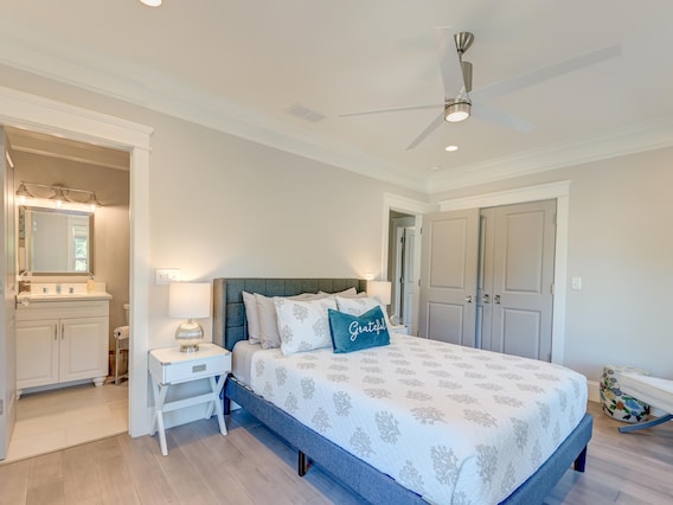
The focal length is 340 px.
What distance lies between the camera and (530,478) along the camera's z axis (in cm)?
163

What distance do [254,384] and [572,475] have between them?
2.17m

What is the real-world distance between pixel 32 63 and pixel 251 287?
2.10 meters

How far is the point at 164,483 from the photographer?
1.97 metres

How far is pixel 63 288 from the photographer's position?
3593 millimetres

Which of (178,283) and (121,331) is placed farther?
(121,331)

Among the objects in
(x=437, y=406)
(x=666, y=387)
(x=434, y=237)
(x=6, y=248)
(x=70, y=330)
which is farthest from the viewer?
(x=434, y=237)

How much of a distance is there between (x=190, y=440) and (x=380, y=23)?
300 cm

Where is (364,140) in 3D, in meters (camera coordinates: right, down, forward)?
(0.29, -1.20, 3.70)

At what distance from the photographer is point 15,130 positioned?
2961 millimetres

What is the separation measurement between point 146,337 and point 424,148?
331cm

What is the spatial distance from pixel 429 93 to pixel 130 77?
217cm

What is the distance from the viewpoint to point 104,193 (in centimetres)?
394

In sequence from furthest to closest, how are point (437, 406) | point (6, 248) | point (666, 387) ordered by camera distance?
point (666, 387), point (6, 248), point (437, 406)

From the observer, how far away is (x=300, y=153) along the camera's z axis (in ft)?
11.6

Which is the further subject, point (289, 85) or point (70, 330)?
point (70, 330)

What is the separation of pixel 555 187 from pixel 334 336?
9.97ft

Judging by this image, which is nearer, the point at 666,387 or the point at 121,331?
the point at 666,387

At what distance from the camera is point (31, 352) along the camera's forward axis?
10.0 ft

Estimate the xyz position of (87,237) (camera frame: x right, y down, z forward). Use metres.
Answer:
(-2.84, -0.17, 3.80)

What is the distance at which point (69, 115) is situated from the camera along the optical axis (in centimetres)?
217

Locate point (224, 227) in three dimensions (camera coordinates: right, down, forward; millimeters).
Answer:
(-983, -223, 2975)

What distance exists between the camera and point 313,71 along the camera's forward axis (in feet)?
7.85
